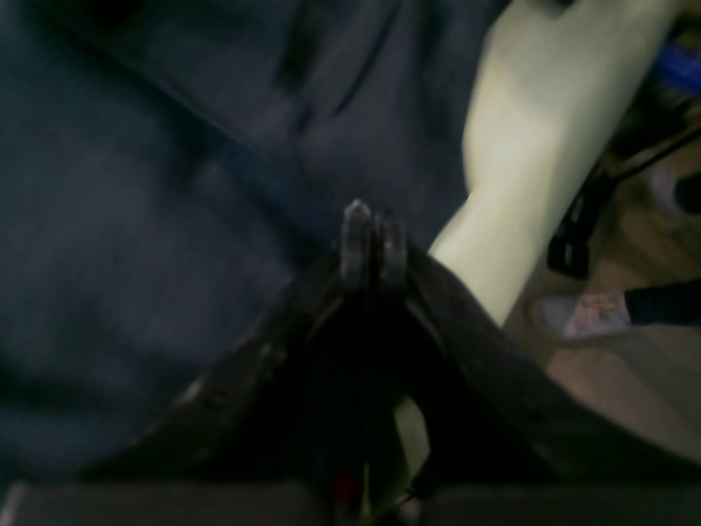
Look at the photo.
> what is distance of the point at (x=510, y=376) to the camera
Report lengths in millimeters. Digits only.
62
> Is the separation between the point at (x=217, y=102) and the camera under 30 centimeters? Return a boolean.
True
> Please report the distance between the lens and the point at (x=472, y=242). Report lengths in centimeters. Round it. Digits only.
15
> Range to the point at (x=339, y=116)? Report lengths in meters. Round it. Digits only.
0.15
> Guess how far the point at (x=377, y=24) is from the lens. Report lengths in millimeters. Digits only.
156
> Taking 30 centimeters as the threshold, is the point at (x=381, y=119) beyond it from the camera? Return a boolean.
False
